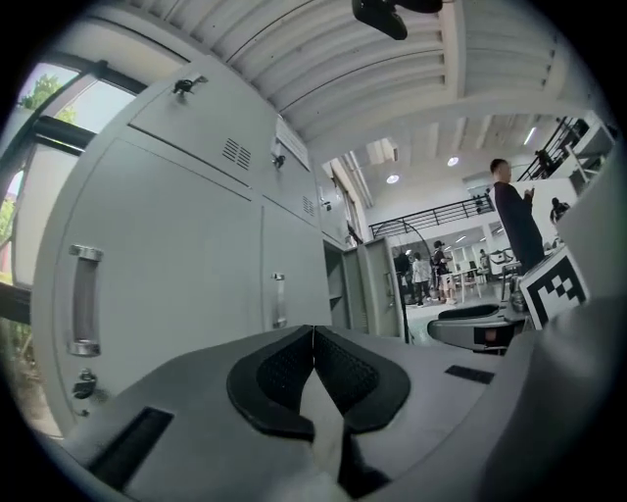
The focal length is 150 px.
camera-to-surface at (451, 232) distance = 163 in
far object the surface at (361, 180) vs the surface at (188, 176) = the surface at (361, 180)
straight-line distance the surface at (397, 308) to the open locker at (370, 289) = 5 in
